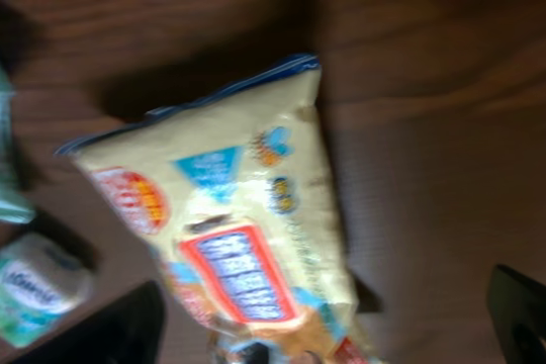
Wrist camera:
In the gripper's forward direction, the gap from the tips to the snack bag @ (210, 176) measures 2.8 in.
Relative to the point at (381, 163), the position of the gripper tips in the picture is lower.
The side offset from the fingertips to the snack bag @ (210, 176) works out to 2.0 in to the left.
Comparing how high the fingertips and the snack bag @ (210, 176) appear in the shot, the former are lower.
